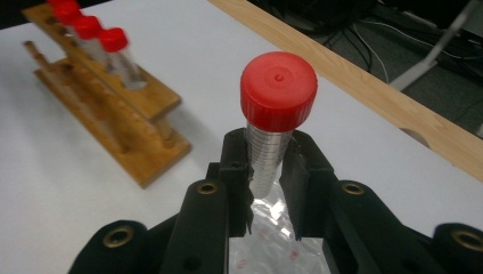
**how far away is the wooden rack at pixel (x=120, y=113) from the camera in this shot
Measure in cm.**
29 centimetres

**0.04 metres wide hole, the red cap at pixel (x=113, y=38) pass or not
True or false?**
true

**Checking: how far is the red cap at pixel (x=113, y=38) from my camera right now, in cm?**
19 centimetres

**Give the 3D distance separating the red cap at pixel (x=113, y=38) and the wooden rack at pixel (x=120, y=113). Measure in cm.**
12 centimetres

